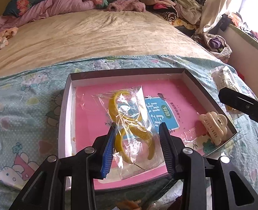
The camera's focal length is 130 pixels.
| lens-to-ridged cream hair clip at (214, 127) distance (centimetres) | 20.4 |
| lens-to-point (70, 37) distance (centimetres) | 47.8 |
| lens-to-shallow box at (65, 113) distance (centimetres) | 19.7 |
